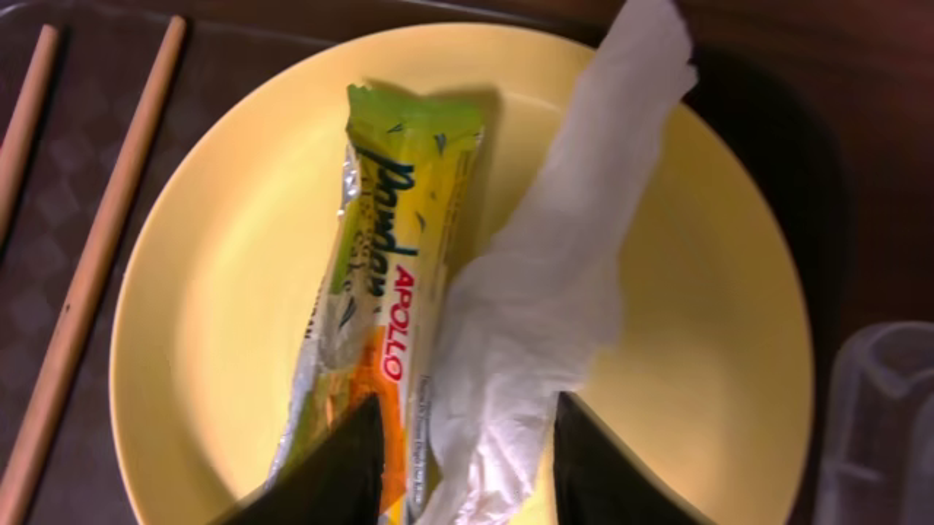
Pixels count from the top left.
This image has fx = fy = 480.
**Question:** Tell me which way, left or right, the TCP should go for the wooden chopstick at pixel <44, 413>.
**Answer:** left

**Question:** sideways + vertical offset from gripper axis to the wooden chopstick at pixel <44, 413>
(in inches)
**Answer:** 5.0 to the left; 1.2 down

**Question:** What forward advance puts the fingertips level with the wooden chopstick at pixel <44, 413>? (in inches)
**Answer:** 1.5

